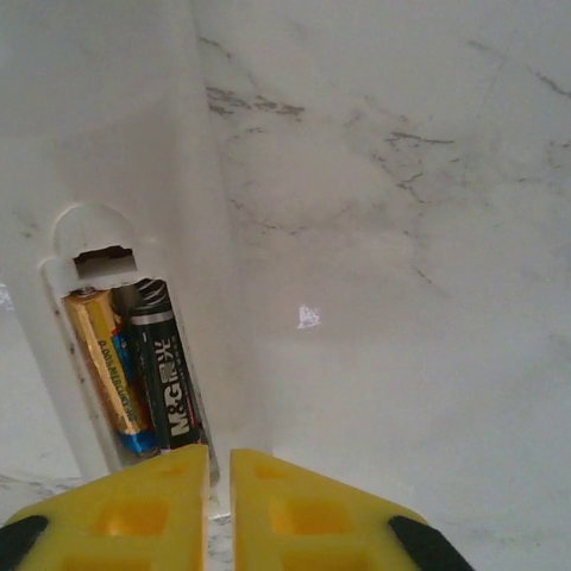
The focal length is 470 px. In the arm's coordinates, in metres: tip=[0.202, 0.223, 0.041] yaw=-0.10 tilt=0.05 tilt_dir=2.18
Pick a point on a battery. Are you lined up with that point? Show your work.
Battery: pixel (94, 320)
Spot straight below the gripper: (222, 428)
Offset right in the picture ≈ -0.026 m
Offset up in the picture ≈ 0.028 m
Picture right, in the arm's axes = (cos(yaw), sin(yaw)) = (cos(-0.10), sin(-0.10)) = (0.995, -0.100)
Picture up, in the arm's axes = (-sin(yaw), cos(yaw)) = (0.100, 0.995)
Move = offset right × picture right + offset up × picture up = -0.026 × (0.995, -0.100) + 0.028 × (0.100, 0.995) = (-0.023, 0.030) m
Target = tip + move = (0.202, 0.223) + (-0.023, 0.030) = (0.179, 0.253) m
Length of the move = √((-0.023)² + 0.030²) = 0.038 m
Lined up (within 0.02 m)? 0.038 ≥ 0.02, so no
